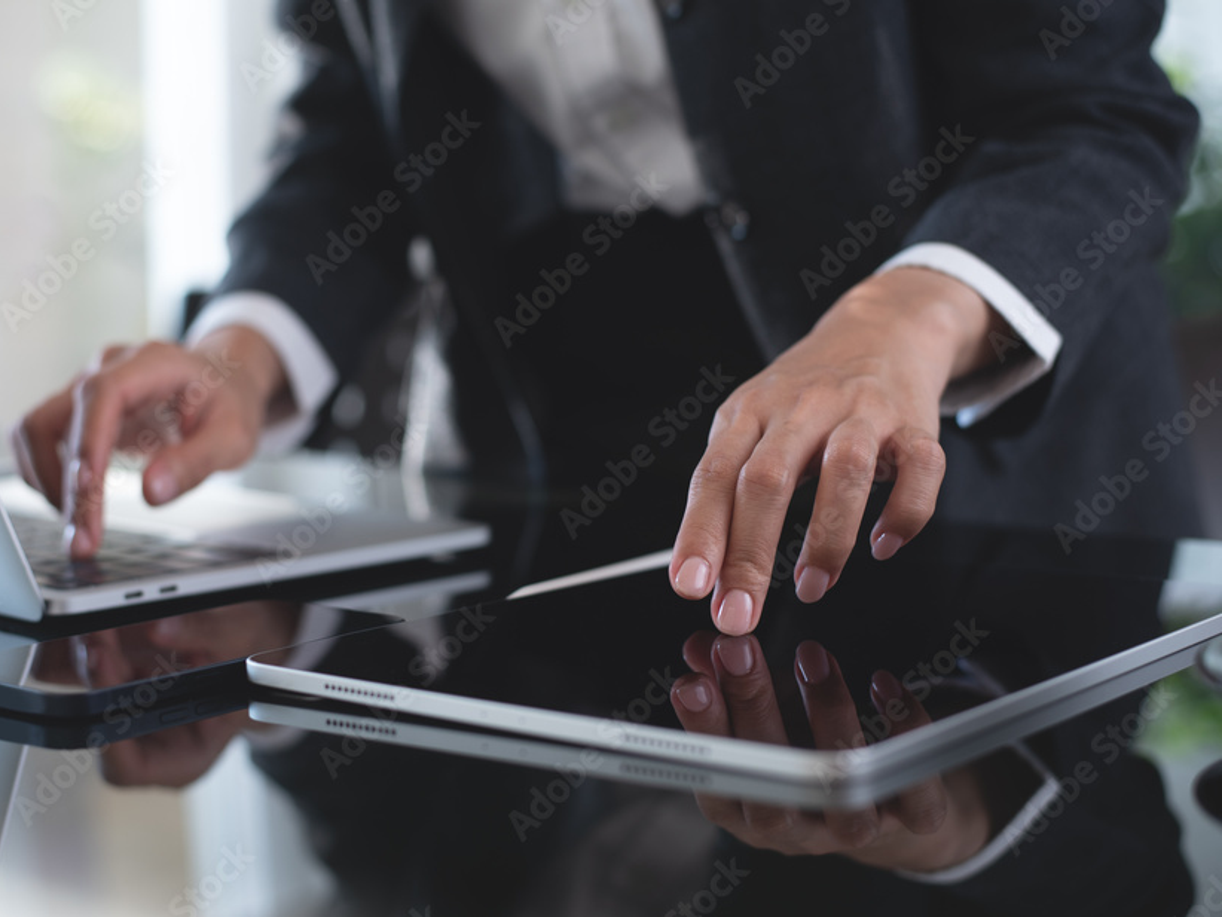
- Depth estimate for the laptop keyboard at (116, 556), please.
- roughly 61.0 cm
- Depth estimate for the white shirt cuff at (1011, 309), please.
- roughly 62.2 cm
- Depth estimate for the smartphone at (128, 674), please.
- roughly 46.2 cm
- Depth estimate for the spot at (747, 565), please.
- roughly 48.4 cm
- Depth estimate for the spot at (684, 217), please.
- roughly 86.0 cm
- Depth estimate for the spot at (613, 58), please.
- roughly 83.5 cm
